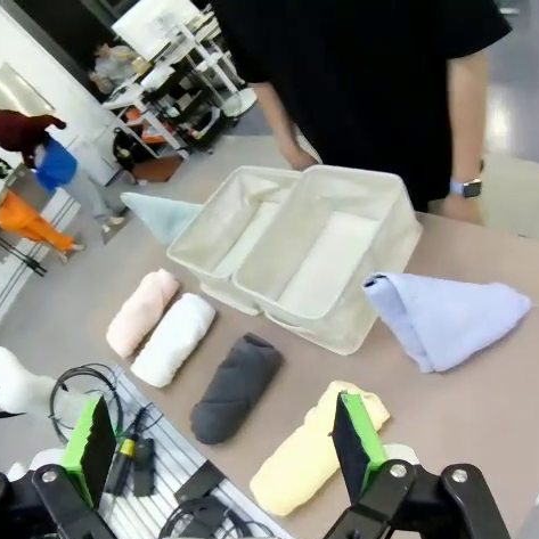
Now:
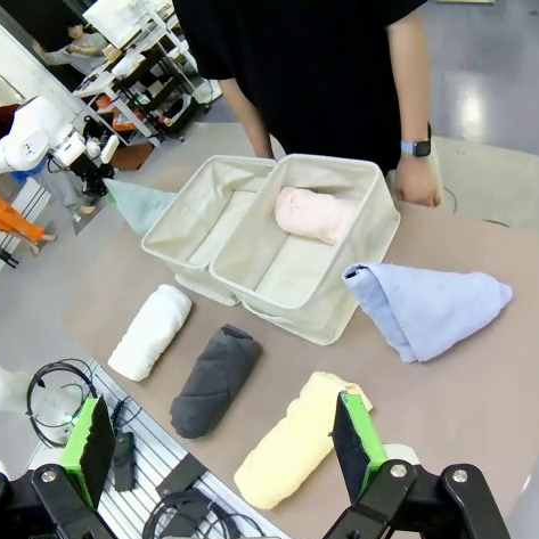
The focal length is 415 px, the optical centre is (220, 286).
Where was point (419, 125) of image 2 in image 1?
moved
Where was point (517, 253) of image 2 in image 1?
[536, 264]
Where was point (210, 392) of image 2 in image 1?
[229, 399]
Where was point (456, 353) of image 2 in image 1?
[474, 364]
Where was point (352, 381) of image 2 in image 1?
[370, 390]
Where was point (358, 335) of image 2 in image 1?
[378, 346]
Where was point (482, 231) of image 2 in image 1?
[502, 243]
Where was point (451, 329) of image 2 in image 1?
[469, 339]
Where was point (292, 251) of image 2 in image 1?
[315, 262]
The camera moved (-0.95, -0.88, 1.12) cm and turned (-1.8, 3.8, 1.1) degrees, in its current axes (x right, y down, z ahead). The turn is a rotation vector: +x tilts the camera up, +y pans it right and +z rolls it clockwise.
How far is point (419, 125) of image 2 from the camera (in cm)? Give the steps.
Same point in image 1: it moved, so can't triangulate
Depth ≈ 64.2 cm
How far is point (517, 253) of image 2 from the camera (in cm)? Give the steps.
Same point in image 1: (536, 264)
Lens distortion: too large to triangulate
Depth ≈ 52.6 cm
